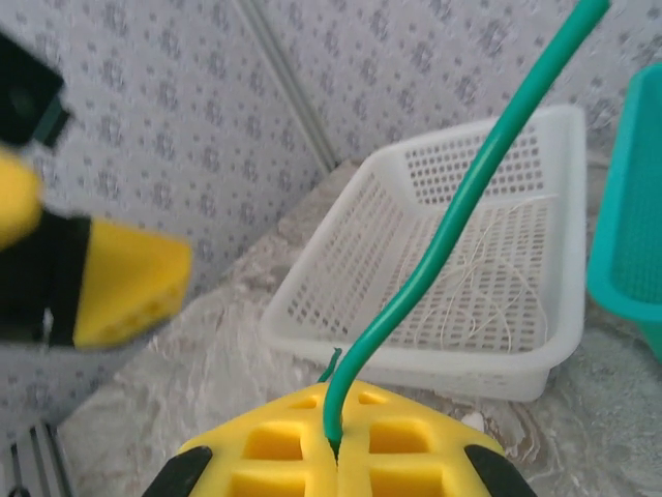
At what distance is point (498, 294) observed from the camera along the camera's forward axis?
406 millimetres

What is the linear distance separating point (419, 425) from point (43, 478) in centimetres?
64.1

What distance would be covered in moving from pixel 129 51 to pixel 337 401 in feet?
2.467

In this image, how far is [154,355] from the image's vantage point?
624 mm

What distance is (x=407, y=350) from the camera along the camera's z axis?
279 mm

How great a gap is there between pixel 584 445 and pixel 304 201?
633mm

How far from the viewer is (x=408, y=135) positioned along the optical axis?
2.464 ft

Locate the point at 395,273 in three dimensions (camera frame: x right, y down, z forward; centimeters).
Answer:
(7.9, 3.1, 50.5)

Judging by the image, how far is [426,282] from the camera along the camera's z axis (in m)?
0.062

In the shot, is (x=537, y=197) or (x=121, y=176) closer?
(x=537, y=197)

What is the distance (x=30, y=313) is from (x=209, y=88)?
0.661m

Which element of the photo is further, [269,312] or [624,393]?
[269,312]

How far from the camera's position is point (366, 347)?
0.066 metres

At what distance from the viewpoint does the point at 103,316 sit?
16.5 cm

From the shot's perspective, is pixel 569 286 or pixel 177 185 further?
pixel 177 185

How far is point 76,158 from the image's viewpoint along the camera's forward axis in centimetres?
61.8

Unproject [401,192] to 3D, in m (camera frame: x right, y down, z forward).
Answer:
(0.098, -0.080, 0.572)
